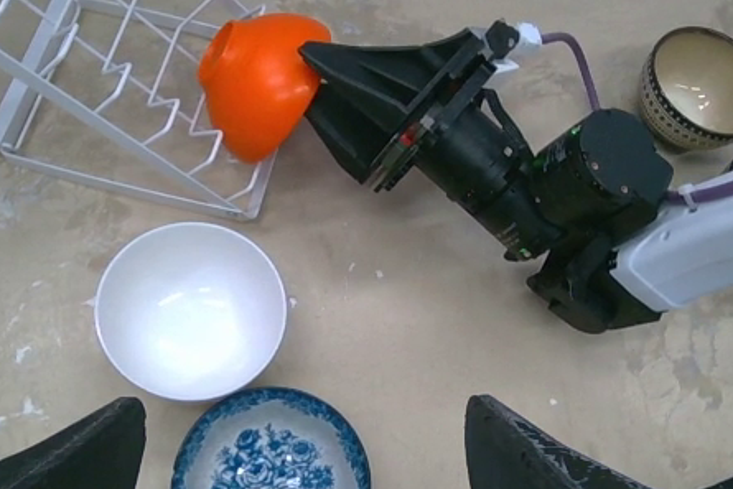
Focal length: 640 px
[INFO] left/right shift for the orange bowl at column 259, row 86 (cm; count right as positive): -4.1
[INFO] the orange bowl at column 259, row 86 axial distance ahead of gripper (cm): 29.9
